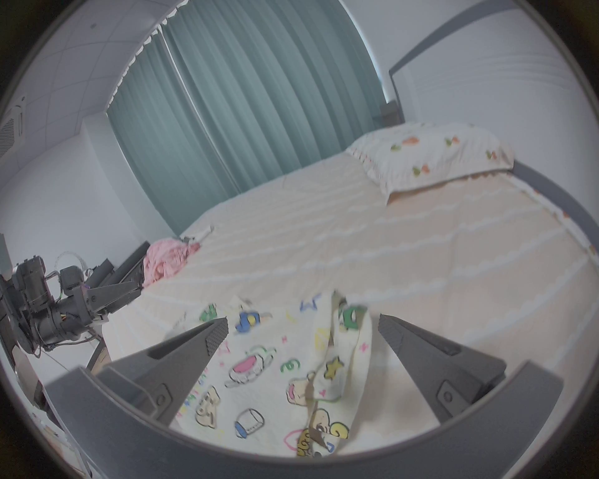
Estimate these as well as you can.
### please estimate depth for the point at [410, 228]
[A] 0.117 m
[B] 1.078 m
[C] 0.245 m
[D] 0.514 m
[C] 0.245 m

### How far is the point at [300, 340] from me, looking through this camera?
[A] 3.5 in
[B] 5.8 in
[B] 5.8 in

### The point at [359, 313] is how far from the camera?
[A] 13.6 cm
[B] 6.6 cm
[A] 13.6 cm

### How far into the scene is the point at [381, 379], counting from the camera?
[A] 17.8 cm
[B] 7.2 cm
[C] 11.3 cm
[C] 11.3 cm

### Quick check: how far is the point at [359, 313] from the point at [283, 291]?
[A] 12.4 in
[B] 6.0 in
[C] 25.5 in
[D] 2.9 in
[B] 6.0 in

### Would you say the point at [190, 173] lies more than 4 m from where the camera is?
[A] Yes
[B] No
[B] No

